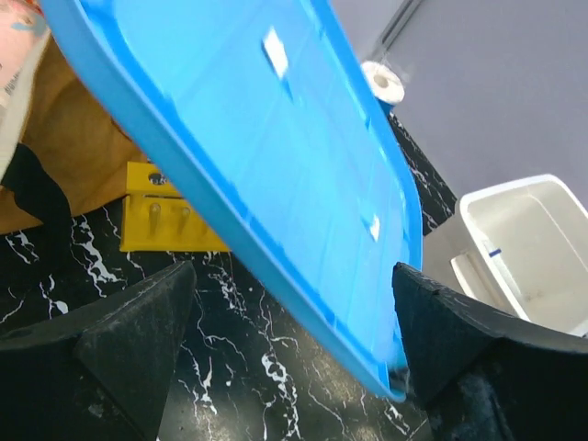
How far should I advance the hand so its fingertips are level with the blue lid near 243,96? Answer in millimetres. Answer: About 83 millimetres
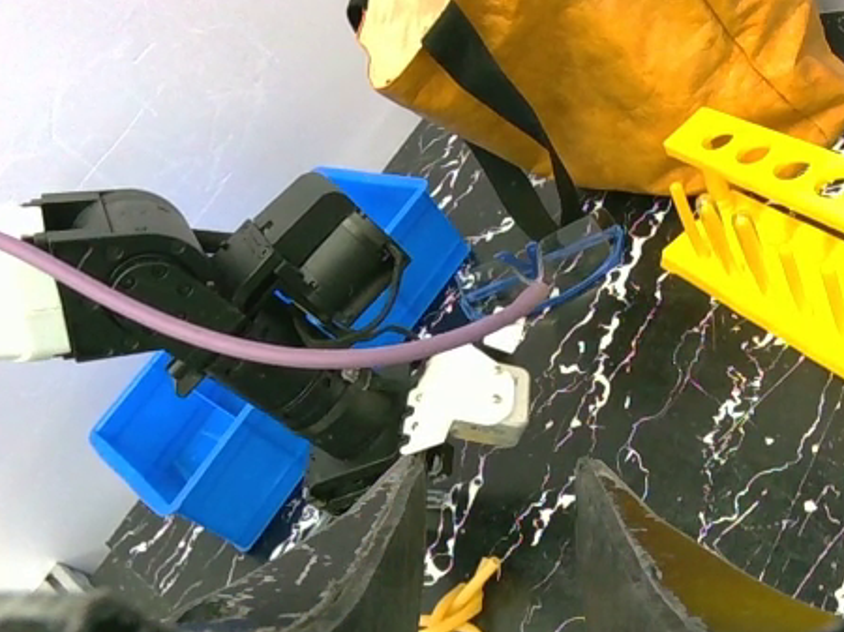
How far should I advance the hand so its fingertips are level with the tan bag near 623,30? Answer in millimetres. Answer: About 420 millimetres
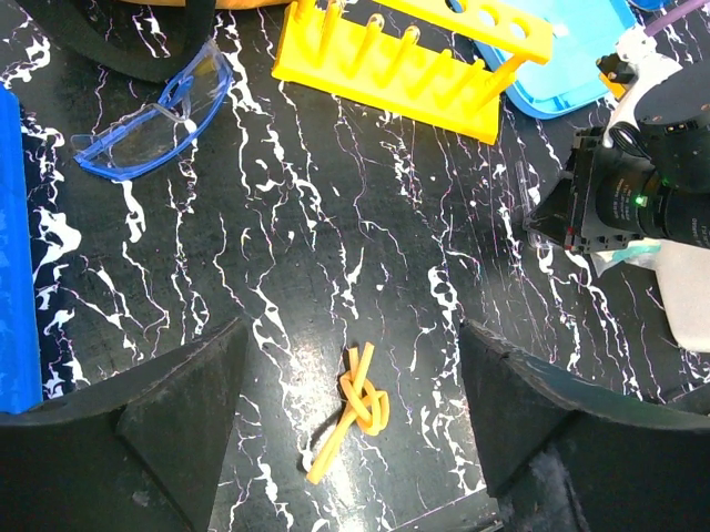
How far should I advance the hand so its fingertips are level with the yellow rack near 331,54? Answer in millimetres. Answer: About 332 millimetres
